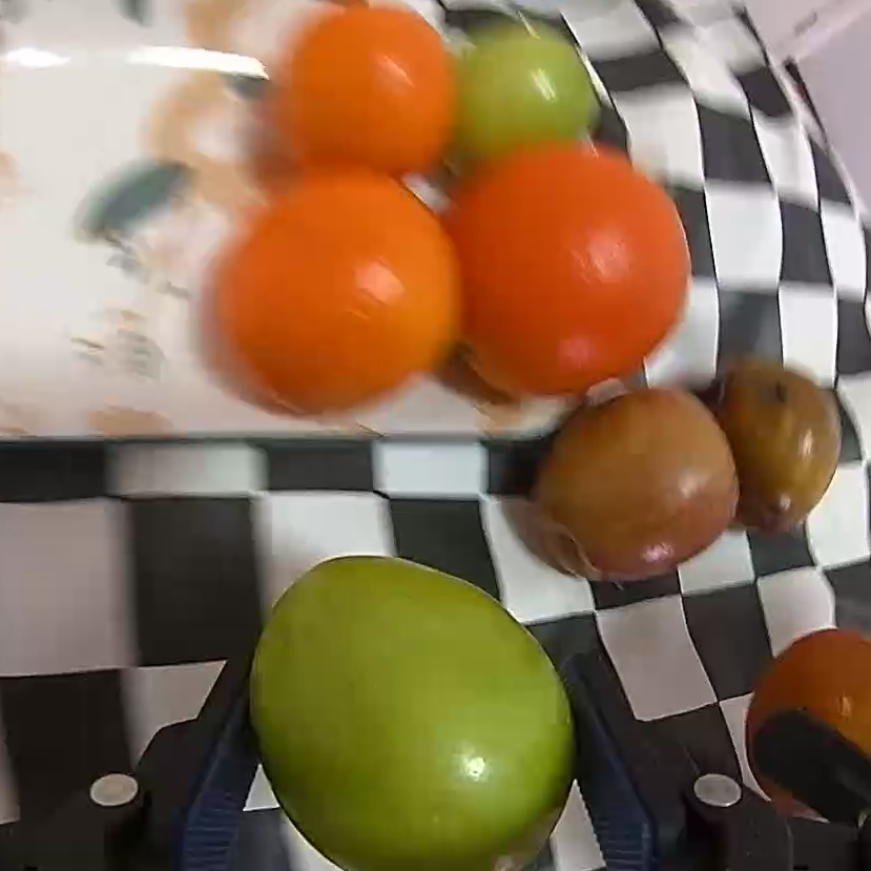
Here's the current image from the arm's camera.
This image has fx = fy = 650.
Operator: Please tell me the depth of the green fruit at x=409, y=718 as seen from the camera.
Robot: 8.7 cm.
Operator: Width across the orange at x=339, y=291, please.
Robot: 6.3 cm.
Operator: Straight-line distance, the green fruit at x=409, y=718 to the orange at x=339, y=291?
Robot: 9.9 cm.
